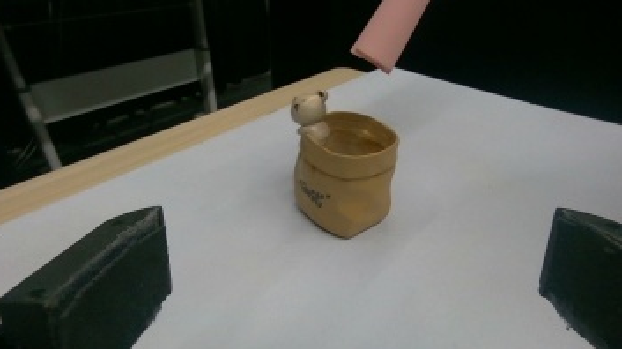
Side to side, the width of the small tan cup is about 7.4 cm.
